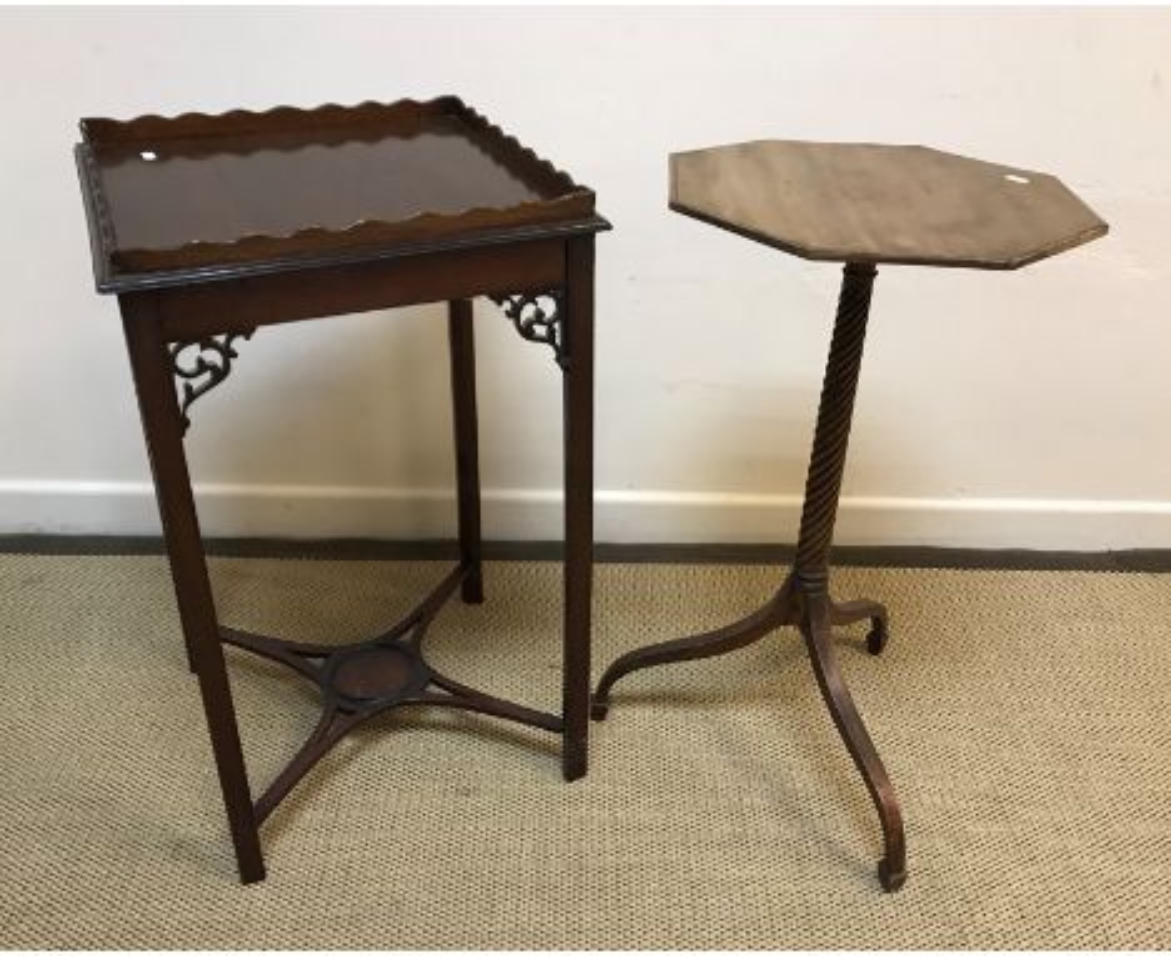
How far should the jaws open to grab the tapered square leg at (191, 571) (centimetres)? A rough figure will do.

3 centimetres

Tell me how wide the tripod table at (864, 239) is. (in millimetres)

440 millimetres

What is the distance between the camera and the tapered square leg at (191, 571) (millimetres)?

1662 millimetres

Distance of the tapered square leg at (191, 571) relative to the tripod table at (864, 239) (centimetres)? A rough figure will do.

73 centimetres

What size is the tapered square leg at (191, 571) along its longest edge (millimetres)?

577 millimetres

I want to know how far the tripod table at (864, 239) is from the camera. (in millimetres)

1605 millimetres

